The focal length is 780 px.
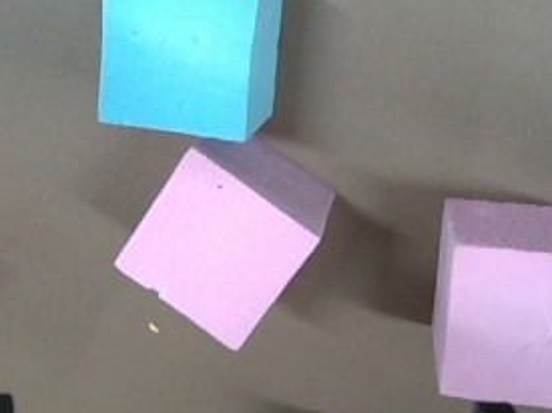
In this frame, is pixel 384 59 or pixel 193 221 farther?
pixel 384 59

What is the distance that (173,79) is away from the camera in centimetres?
28.8

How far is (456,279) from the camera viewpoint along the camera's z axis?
29.3 centimetres

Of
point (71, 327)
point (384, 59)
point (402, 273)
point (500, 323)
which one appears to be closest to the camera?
point (500, 323)

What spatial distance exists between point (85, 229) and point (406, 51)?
17.3 centimetres

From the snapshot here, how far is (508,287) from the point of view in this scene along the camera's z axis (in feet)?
0.955

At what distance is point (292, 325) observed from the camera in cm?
37.4

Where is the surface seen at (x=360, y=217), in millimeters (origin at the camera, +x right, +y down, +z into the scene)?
(38, 5, 354)

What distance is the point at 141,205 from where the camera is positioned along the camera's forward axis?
36.8 centimetres

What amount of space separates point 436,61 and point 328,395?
168 millimetres

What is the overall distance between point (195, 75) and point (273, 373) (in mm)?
164

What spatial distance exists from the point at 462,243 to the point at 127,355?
0.607 feet

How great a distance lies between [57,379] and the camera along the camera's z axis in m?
0.402

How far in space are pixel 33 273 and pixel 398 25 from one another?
212mm

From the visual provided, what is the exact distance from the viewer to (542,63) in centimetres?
32.2

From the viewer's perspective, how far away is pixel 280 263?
0.978ft

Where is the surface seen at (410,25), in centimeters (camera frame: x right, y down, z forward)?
(5.7, -7.7, 32.5)

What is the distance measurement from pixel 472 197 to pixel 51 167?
0.195m

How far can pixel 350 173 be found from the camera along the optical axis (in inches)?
13.71

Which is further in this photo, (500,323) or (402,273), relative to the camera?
(402,273)

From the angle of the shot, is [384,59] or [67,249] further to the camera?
[67,249]

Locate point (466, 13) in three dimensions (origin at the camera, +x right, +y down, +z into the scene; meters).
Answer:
(0.080, -0.081, 0.320)

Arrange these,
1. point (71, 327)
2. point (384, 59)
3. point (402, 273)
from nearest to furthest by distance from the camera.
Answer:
point (384, 59)
point (402, 273)
point (71, 327)
